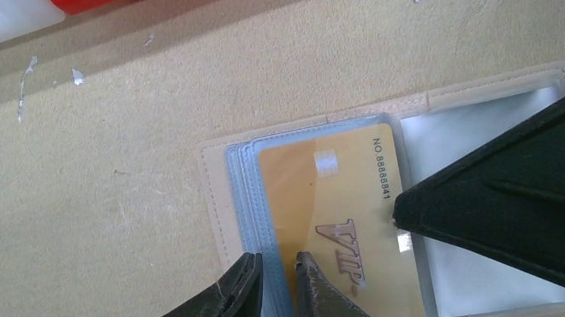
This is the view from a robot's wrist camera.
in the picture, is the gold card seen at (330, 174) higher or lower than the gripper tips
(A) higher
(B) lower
A
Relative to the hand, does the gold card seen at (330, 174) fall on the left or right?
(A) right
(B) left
A
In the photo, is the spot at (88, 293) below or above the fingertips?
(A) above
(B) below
B
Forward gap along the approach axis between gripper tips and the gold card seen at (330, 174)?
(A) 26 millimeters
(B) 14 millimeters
A
